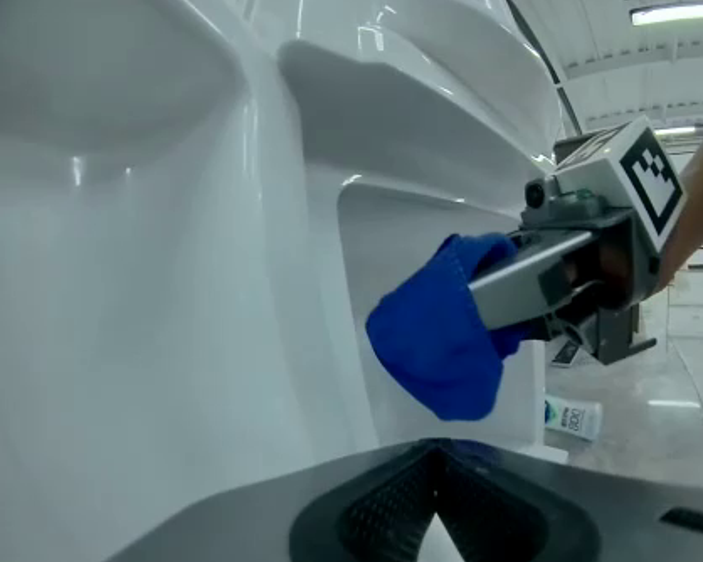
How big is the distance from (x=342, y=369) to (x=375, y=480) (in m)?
0.052

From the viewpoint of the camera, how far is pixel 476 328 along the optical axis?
3.93 inches

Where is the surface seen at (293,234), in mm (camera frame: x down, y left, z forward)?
(-14, 18, 81)

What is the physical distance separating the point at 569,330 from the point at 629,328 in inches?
2.08

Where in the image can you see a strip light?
(688, 14)

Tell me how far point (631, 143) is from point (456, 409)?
0.176 m

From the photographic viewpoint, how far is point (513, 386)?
0.252 m

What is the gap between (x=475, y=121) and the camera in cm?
12.4

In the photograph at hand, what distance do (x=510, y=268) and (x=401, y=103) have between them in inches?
3.69

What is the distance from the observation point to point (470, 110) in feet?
0.386

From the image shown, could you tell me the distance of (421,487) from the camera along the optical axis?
0.078 metres

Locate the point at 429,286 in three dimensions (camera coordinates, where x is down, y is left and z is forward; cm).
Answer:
(0.2, -3.5, 11.2)

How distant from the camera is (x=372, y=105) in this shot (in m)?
0.107

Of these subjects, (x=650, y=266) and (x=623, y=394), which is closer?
(x=650, y=266)

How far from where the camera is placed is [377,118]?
0.116m

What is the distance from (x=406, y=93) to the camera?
0.103 meters

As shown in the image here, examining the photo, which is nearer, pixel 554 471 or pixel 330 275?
pixel 554 471

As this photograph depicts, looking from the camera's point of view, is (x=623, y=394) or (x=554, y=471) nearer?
(x=554, y=471)
